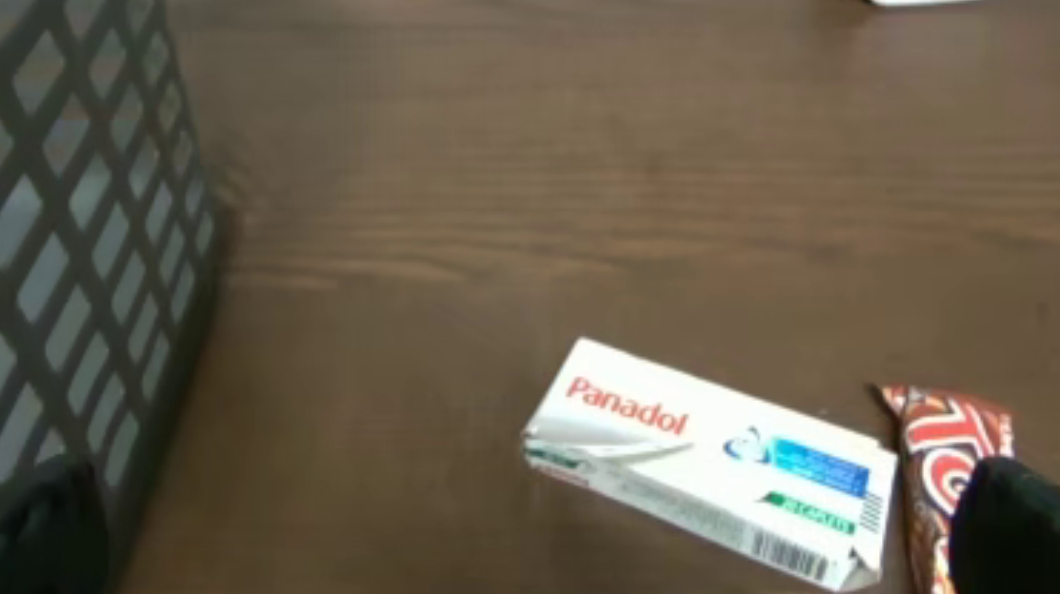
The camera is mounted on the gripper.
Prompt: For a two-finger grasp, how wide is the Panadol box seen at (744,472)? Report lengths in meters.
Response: 0.054 m

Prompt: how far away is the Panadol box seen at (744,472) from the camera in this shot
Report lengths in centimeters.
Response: 33.0 cm

